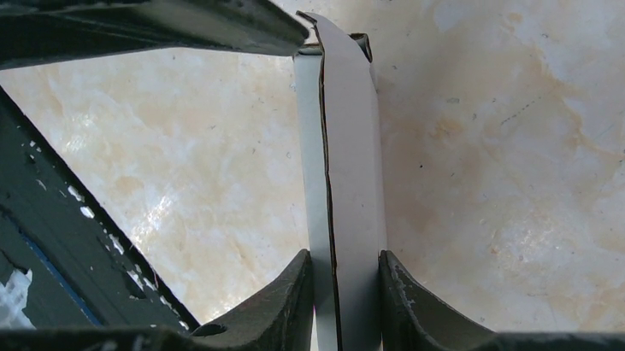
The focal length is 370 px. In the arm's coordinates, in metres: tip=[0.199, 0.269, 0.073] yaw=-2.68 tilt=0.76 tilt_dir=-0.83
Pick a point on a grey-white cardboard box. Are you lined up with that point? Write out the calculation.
Grey-white cardboard box: pixel (333, 63)
Where the gripper would land if lowered vertically: (379, 228)
Gap right in the picture: about 0.003 m
Gap up in the picture: about 0.068 m
Picture right, in the arm's axes = (cos(yaw), sin(yaw)) = (cos(-2.68), sin(-2.68)) = (-0.895, -0.445)
Picture up, in the arm's axes = (-sin(yaw), cos(yaw)) = (0.445, -0.895)
Move = gap right * picture right + gap up * picture up = 0.003 * (-0.895, -0.445) + 0.068 * (0.445, -0.895) = (0.028, -0.062) m
Goal = tip + move = (0.199, 0.269) + (0.028, -0.062) = (0.227, 0.207) m
Distance to move = sqrt(0.028^2 + (-0.062)^2) = 0.068 m
Lined up (within 0.02 m)? 0.068 >= 0.02, so no
